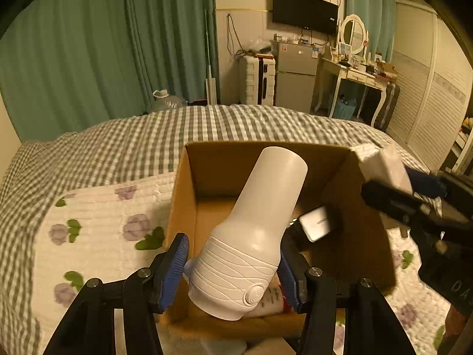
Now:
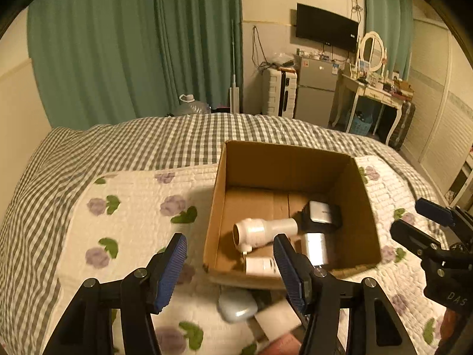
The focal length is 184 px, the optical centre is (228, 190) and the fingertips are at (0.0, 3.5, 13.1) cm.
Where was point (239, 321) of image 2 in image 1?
out of view
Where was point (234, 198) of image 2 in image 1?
[209, 211]
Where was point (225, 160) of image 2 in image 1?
[188, 166]
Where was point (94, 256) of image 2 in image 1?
[62, 293]
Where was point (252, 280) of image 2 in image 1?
[234, 325]
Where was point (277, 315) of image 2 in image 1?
[269, 351]
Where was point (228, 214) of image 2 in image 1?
[202, 232]
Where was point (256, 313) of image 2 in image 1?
[245, 351]
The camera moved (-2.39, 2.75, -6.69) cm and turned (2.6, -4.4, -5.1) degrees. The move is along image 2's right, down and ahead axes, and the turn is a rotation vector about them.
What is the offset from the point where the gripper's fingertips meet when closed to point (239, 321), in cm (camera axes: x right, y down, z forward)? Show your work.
In image 1: out of view, so can't triangulate
Estimated depth: about 21.0 cm
Right of the camera: about 1.5 cm
Down from the camera: about 18.4 cm
From the fingertips = (right, down, depth) - fingertips = (1.5, 18.4, 21.0) - (0.0, 3.5, 13.1) = (1.5, 14.9, 7.9) cm
Would closing now pinch that exact spot? no
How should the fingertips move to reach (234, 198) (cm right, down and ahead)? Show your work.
In image 1: (209, 211)
Lens distortion: small
With the camera's turn undone = (209, 211) rotated by (-2.6, 4.4, 5.1) degrees = (221, 218)
Shift in y = 218 - 198 = 20 px
Pixels from centre = 218 - 190 = 28 px
Depth = (focal length * move down - pixels from centre * move ahead) / shift = (184 * 2.75 - 28 * (-6.69)) / 20 = (506 - (-187.32)) / 20 = 693.32 / 20 = 34.7 cm
Right of the camera = (x - centre x) * depth / focal length = (234 - 228) * 34.7 / 184 = 1.1 cm
Down from the camera = (y - centre y) * depth / focal length = (198 - 190) * 34.7 / 184 = 1.5 cm
From the fingertips = (right, down, depth) - fingertips = (1.1, 1.5, 34.7) - (0.0, 3.5, 13.1) = (1.1, -2.0, 21.6) cm
Would closing now pinch that exact spot? no
